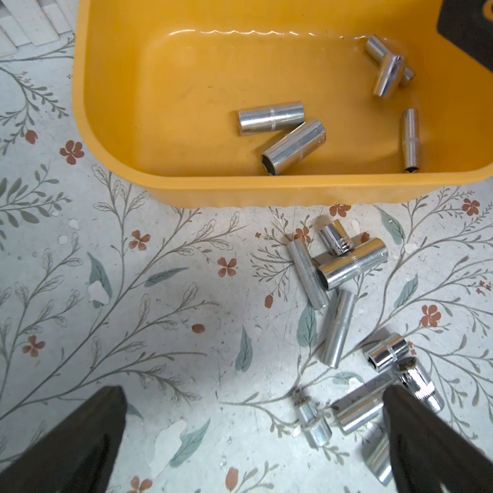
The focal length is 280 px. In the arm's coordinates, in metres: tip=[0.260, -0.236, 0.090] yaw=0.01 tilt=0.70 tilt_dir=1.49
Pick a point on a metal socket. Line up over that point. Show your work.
Metal socket: at (359, 261)
Spot straight below the gripper: (251, 358)
Offset right in the picture ~ 0.073 m
Offset up in the picture ~ 0.058 m
Picture right, in the arm's axes = (cos(yaw), sin(yaw)) = (cos(0.01), sin(0.01)) = (1.000, 0.010)
Picture up, in the arm's axes = (-sin(yaw), cos(yaw)) = (-0.010, 1.000)
Move = offset right * picture right + offset up * picture up = 0.073 * (1.000, 0.010) + 0.058 * (-0.010, 1.000) = (0.072, 0.059) m
Goal = tip + move = (0.260, -0.236) + (0.072, 0.059) = (0.332, -0.177) m
Length of the move = sqrt(0.072**2 + 0.059**2) = 0.093 m
Lined up to begin with (within 0.02 m)? 0.093 >= 0.02, so no
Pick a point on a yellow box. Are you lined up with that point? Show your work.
Yellow box: at (178, 62)
Spot straight below the gripper: (251, 358)
Offset right in the picture ~ -0.057 m
Offset up in the picture ~ 0.202 m
Picture right, in the arm's axes = (cos(yaw), sin(yaw)) = (cos(0.01), sin(0.01)) = (1.000, 0.010)
Picture up, in the arm's axes = (-sin(yaw), cos(yaw)) = (-0.010, 1.000)
Move = offset right * picture right + offset up * picture up = -0.057 * (1.000, 0.010) + 0.202 * (-0.010, 1.000) = (-0.059, 0.201) m
Goal = tip + move = (0.260, -0.236) + (-0.059, 0.201) = (0.201, -0.035) m
Length of the move = sqrt((-0.059)**2 + 0.201**2) = 0.209 m
Lined up (within 0.02 m)? 0.209 >= 0.02, so no
